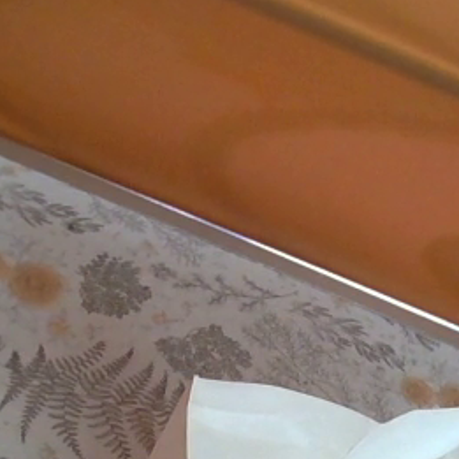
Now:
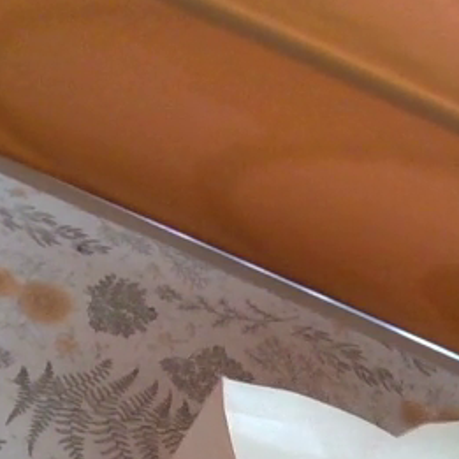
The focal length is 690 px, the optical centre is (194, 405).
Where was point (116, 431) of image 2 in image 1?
[111, 415]
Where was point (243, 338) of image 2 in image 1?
[240, 316]
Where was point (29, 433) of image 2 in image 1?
[21, 419]
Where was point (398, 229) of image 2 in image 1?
[398, 200]
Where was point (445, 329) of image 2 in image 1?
[449, 302]
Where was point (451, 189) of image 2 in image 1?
[452, 156]
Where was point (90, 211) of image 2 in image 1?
[81, 188]
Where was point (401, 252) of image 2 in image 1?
[402, 223]
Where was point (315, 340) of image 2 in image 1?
[314, 316]
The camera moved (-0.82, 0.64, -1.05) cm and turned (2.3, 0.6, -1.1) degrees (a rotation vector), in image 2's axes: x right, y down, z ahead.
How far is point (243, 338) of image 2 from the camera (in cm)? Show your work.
Match in image 1: (240, 316)
Lens distortion: small
With the camera's turn undone = (240, 316) rotated by (-2.3, -0.6, 1.1) degrees = (234, 345)
Disparity in x = 234 − 243 = -9 px, too small to triangulate
Depth ≈ 56.6 cm
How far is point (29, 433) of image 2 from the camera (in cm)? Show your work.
Match in image 1: (21, 419)
Lens distortion: small
With the camera's turn undone = (21, 419) rotated by (-2.3, -0.6, 1.1) degrees = (13, 443)
Disparity in x = 13 − 29 = -16 px
Pixels from centre = 13 − 194 = -181 px
Depth = (focal length × move right − pixels from centre × move ahead) ÷ disparity = (690 × (-0.82) − (-181) × (-1.05)) ÷ (-16) = (-565.8 − 190.05) ÷ (-16) = -755.85 ÷ (-16) = 47.2 cm
